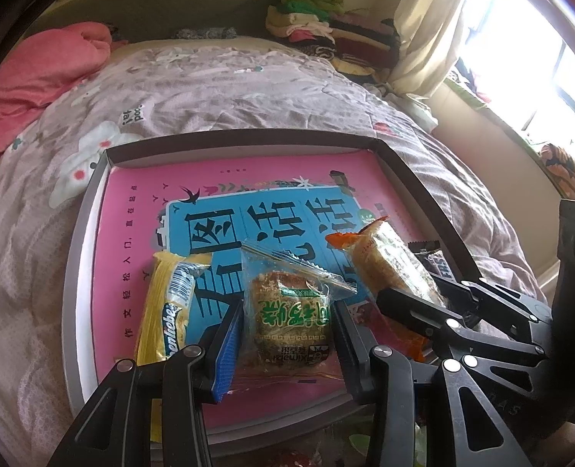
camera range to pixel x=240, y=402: 10.2cm
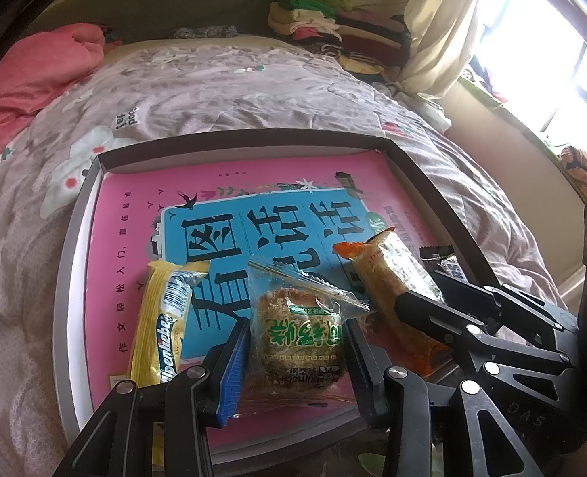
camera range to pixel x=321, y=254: 17.3cm
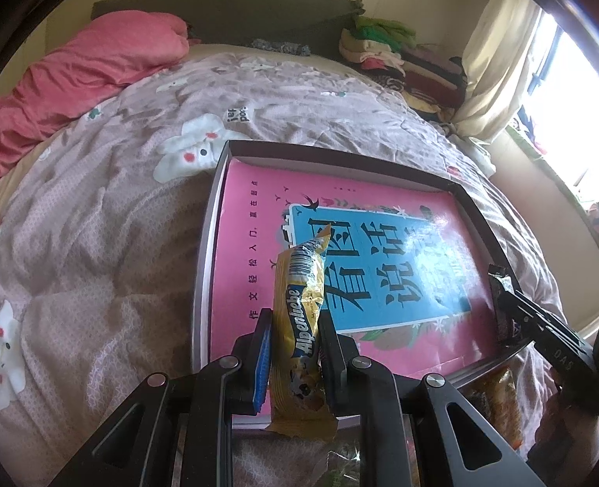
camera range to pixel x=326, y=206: 21.9cm
